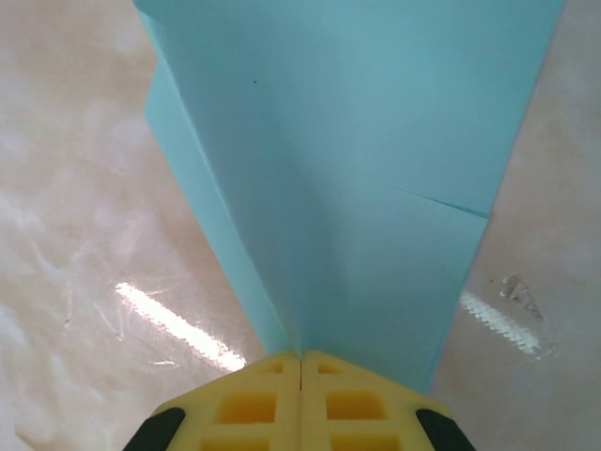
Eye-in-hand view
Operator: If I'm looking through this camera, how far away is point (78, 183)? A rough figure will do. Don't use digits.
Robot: Ten centimetres
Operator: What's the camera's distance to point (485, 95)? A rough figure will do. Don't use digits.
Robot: Nine centimetres
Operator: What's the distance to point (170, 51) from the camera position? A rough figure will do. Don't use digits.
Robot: Ten centimetres
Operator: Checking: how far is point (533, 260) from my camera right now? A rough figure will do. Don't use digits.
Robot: Nine centimetres
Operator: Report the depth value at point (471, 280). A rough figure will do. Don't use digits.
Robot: Nine centimetres
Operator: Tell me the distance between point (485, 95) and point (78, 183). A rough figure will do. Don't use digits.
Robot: Eleven centimetres
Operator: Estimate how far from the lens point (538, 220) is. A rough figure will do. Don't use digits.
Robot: Nine centimetres
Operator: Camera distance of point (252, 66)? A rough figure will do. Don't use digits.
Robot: Ten centimetres
